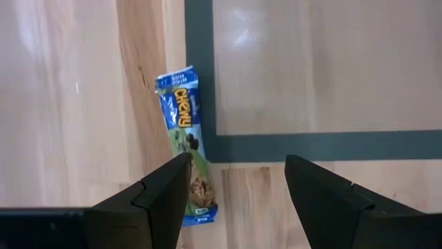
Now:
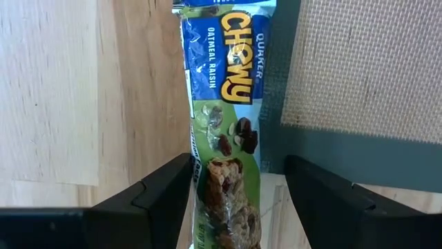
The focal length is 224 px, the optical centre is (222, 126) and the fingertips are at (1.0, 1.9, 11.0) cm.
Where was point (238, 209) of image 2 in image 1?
[194, 178]
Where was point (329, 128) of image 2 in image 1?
[242, 134]
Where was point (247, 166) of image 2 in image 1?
[195, 156]
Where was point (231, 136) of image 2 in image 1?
[185, 143]
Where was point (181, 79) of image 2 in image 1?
[162, 120]
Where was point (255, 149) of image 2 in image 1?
[198, 147]
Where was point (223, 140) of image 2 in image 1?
[181, 145]
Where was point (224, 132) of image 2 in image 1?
[181, 141]
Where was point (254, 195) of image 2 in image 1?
[203, 171]
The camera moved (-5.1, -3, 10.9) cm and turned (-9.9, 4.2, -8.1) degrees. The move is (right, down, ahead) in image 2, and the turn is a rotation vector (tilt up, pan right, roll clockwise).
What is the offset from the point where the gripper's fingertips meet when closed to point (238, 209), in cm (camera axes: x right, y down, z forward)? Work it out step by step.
In image 1: (194, 178)
Lens distortion: small
Without the rotation = (194, 178) rotated by (9.9, -4.2, 8.1) degrees = (174, 133)
Parallax in y = 133 - 209 = -76 px
Pixels from centre = 133 - 126 = 7 px
Depth = (focal length * move down - pixels from centre * move ahead) / parallax = (224 * (-3) - 7 * 10.9) / (-76) = (-672 - 76.3) / (-76) = -748.3 / (-76) = 9.8 cm
Right of the camera = (x - centre x) * depth / focal length = (238 - 222) * 9.8 / 224 = 0.7 cm
Down from the camera = (y - centre y) * depth / focal length = (209 - 126) * 9.8 / 224 = 3.6 cm
From the fingertips = (right, down, depth) - fingertips = (0.7, 3.6, 9.8) - (1.0, 1.9, 11.0) = (-0.3, 1.7, -1.2) cm
Between the fingers? maybe
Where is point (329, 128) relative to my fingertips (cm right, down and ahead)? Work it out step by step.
In image 1: (242, 134)
Lens distortion: small
Without the rotation = (242, 134) rotated by (9.9, -4.2, 8.1) degrees = (227, 97)
Parallax in x = 227 - 329 = -102 px
Pixels from centre = 227 - 222 = 5 px
Depth = (focal length * move right - pixels from centre * move ahead) / parallax = (224 * (-5.1) - 5 * 10.9) / (-102) = (-1142.4 - 54.5) / (-102) = -1196.9 / (-102) = 11.7 cm
Right of the camera = (x - centre x) * depth / focal length = (329 - 222) * 11.7 / 224 = 5.6 cm
Down from the camera = (y - centre y) * depth / focal length = (128 - 126) * 11.7 / 224 = 0.1 cm
From the fingertips = (right, down, depth) - fingertips = (5.6, 0.1, 11.7) - (1.0, 1.9, 11.0) = (4.6, -1.8, 0.7) cm
Between the fingers? maybe
